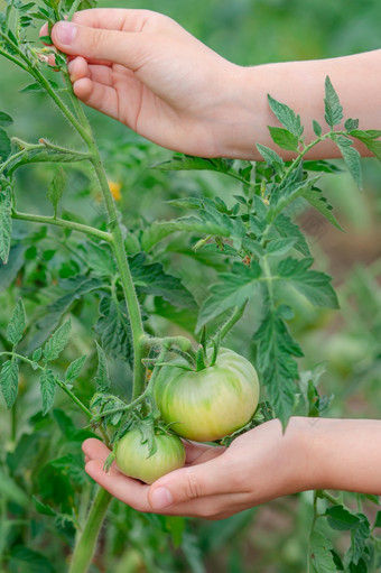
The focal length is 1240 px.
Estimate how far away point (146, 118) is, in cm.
110.2
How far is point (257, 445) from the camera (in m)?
0.91
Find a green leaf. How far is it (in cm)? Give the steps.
Pixel: (277, 363)
Edges: (270, 307), (285, 425)
Apparent size = sqrt((285 - 270)^2 + (425 - 307)^2) = 119 px
True size ≈ 7.4 cm
Depth = focal length * true size / apparent size = 1240 * 7.4 / 119 = 77.1 cm
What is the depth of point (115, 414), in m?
0.88
